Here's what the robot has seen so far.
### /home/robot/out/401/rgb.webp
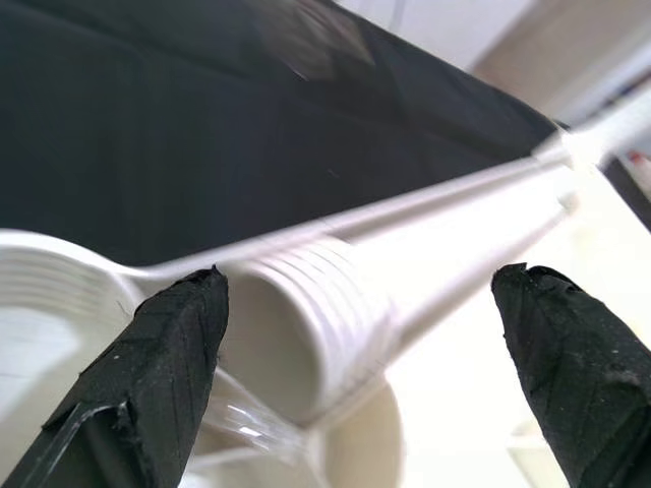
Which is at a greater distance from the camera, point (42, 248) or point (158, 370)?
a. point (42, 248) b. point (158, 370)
a

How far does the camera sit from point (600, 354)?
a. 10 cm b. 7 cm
b

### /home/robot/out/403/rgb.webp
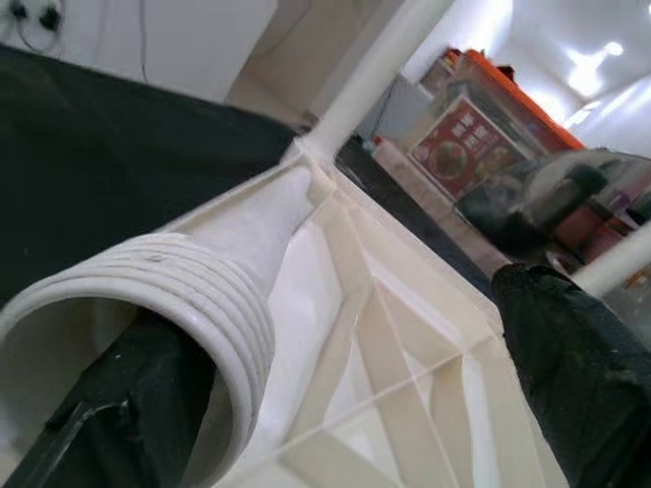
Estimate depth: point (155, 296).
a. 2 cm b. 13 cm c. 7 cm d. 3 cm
c

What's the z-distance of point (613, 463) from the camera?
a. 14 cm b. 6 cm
b

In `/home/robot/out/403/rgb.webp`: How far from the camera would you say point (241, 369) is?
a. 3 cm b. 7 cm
b

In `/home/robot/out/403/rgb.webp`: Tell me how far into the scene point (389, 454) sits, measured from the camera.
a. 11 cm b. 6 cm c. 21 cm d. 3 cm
c

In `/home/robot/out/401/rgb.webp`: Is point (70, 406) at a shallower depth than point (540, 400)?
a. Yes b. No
a

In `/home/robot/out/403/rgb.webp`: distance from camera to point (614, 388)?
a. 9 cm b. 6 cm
b

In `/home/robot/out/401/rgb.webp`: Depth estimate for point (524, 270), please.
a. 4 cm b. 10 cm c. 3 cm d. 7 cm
b

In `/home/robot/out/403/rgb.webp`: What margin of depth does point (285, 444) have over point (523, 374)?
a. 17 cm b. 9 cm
b

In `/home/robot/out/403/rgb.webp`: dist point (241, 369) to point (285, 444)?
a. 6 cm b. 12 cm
b

